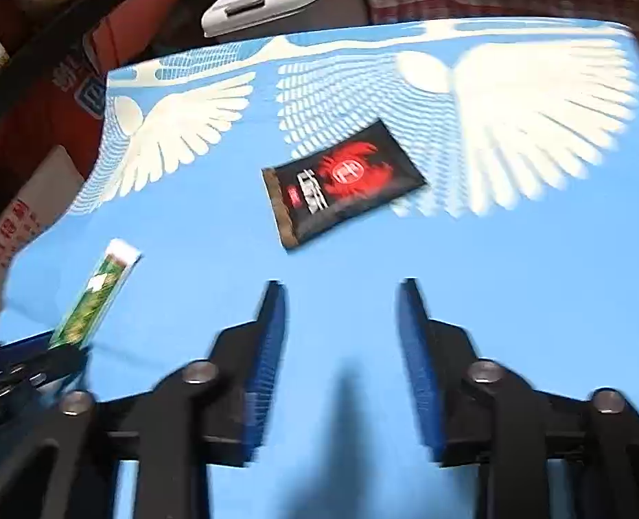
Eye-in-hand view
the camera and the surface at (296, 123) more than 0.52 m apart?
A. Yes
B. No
B
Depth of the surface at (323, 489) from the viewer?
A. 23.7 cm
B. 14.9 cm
B
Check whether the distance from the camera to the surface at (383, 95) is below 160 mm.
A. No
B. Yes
A
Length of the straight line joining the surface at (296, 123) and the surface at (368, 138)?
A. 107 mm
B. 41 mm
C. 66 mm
C
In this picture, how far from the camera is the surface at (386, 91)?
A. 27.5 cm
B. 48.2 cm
A
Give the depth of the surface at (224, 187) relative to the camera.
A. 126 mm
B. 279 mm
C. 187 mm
B
